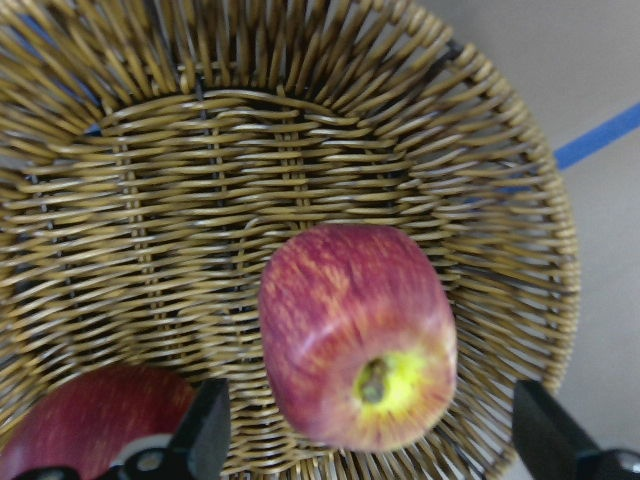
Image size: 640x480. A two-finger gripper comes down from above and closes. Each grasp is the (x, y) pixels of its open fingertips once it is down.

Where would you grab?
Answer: [[238, 369], [462, 280]]

